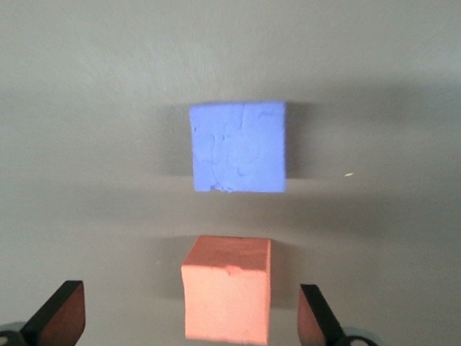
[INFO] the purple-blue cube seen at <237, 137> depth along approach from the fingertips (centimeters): 7.8
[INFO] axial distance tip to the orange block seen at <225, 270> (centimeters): 9.4
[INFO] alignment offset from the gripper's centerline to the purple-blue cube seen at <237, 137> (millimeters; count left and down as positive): [-25, -75]
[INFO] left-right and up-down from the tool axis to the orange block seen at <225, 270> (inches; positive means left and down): [-0.7, 0.8]
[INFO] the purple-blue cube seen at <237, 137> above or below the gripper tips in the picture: above
